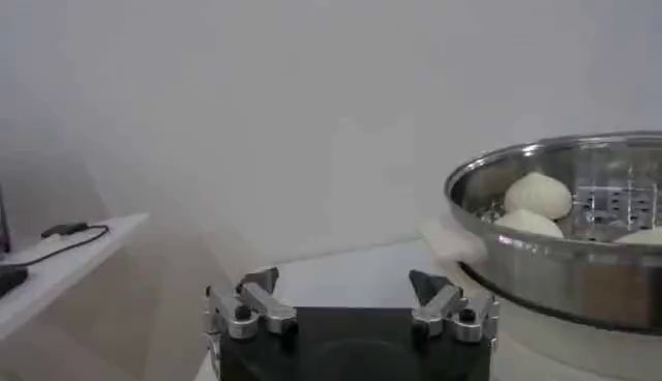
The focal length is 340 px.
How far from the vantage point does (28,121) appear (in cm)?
73.0

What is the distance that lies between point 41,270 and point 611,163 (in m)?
0.816

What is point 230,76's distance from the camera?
660 mm

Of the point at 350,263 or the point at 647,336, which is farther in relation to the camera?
the point at 350,263

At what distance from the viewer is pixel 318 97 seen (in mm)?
658

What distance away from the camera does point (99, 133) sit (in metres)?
0.726

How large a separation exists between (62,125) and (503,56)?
2.927 feet

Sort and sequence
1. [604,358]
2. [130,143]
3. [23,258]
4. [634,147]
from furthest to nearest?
1. [130,143]
2. [23,258]
3. [634,147]
4. [604,358]

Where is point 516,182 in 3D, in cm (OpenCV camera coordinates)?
(24.4, -1.1, 44.1)

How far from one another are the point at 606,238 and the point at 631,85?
39.7 centimetres

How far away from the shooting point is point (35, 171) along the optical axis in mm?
772

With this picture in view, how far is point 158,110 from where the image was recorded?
2.290ft

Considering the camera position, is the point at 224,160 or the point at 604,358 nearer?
the point at 604,358

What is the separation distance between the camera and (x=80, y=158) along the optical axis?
75.1 centimetres

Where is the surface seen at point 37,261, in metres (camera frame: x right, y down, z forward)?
(-0.472, 0.114, 0.550)

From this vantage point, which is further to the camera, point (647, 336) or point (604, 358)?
point (604, 358)

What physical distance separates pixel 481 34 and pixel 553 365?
0.515 m

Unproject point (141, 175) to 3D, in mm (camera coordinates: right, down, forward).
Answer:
(-415, -34, 752)

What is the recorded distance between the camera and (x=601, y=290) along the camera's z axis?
0.810 feet

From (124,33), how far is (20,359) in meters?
0.985

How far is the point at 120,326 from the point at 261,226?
1.732ft

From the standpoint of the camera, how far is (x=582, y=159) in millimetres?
452

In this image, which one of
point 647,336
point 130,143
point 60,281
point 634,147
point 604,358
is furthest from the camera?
point 130,143
